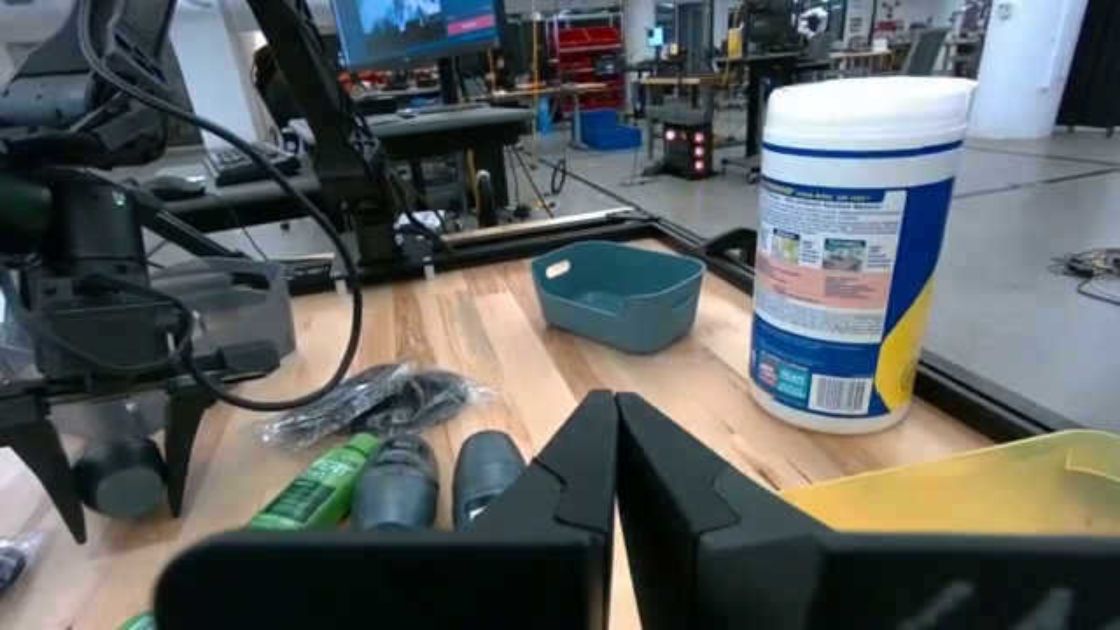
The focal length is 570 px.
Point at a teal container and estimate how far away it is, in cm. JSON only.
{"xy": [627, 314], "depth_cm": 47.2}
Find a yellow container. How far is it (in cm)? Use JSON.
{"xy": [1033, 487], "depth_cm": 25.6}
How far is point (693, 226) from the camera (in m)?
3.870
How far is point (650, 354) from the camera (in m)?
0.491
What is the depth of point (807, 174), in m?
0.318
